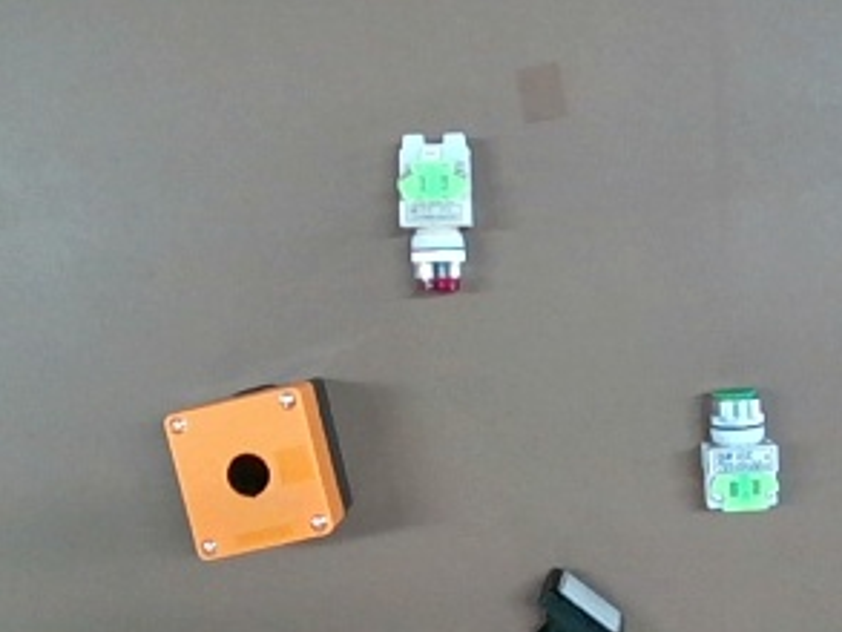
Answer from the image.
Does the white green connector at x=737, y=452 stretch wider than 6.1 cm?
no
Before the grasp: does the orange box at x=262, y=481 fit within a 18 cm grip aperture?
yes
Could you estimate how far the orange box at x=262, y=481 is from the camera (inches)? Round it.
That's 22 in.
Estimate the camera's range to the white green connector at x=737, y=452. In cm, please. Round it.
I'd estimate 59 cm.
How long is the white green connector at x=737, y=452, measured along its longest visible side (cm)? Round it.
It measures roughly 7 cm.
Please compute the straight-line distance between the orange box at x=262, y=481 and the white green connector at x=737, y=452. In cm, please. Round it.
Best guess: 25 cm.
